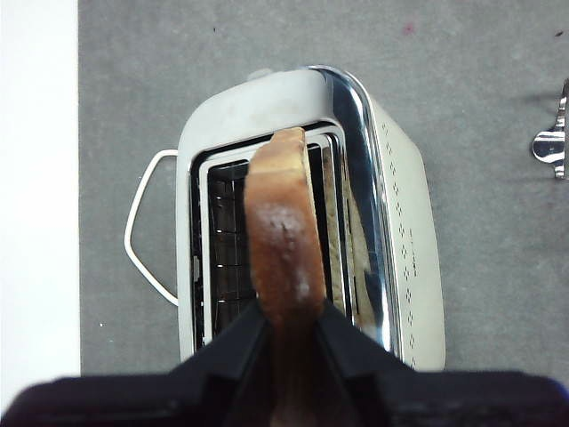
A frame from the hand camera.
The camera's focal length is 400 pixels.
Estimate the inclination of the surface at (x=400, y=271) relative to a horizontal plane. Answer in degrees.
88
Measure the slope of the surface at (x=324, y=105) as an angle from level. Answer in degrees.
3
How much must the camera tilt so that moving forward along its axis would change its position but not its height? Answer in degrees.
61
